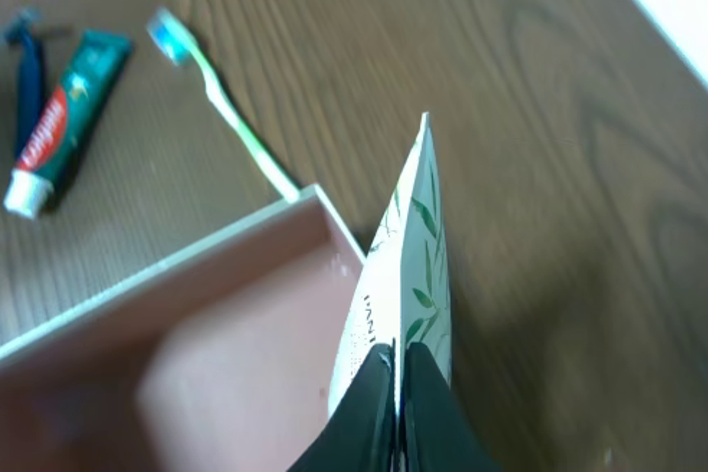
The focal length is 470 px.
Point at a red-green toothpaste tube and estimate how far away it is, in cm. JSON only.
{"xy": [78, 97], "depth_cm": 32.2}
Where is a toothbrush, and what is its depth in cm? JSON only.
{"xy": [171, 35], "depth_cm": 34.8}
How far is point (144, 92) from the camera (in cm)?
34.3
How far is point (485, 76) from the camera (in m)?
0.364
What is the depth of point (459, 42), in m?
0.374
